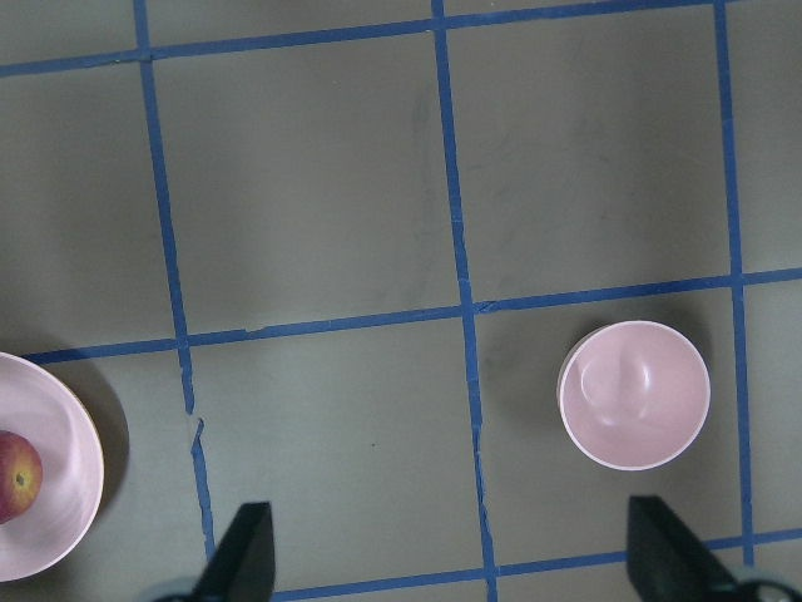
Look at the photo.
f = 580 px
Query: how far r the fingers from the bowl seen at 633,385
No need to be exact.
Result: 16 inches
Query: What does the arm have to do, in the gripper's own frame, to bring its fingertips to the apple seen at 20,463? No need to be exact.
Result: 12 inches to the left, 4 inches down, 11 inches forward
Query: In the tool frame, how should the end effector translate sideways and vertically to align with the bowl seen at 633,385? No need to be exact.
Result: 7 inches to the right, 2 inches down
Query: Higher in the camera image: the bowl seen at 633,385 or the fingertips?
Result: the bowl seen at 633,385
